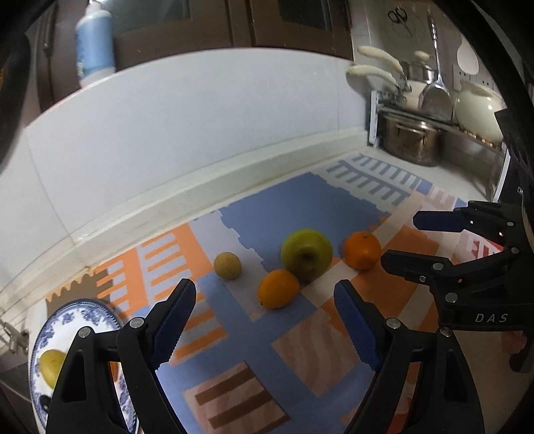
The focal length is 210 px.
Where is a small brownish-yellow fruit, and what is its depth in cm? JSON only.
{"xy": [227, 264], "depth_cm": 19.6}
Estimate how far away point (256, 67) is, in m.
0.26
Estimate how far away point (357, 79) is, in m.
0.38
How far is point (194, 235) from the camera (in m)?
0.26
